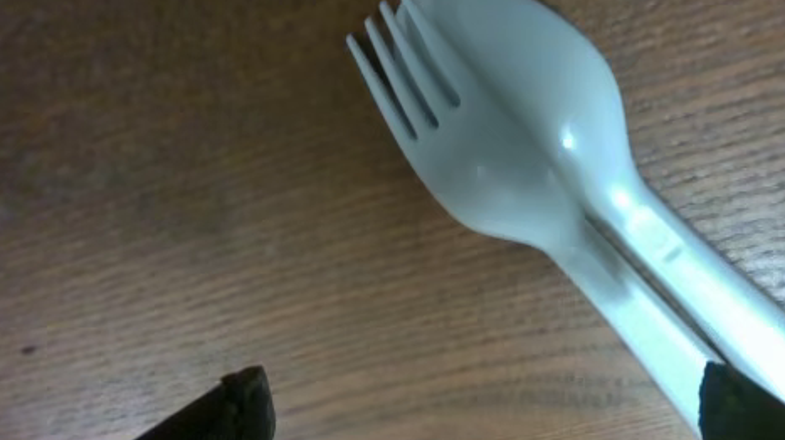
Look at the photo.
Question: To line the hand up with the white fork at 479,163, how far left or right, and how far up or down?
Answer: 1mm right; 32mm up.

Question: How far does the TCP still need to travel forward to reach the level of the white fork at 479,163?
Answer: Approximately 30mm.

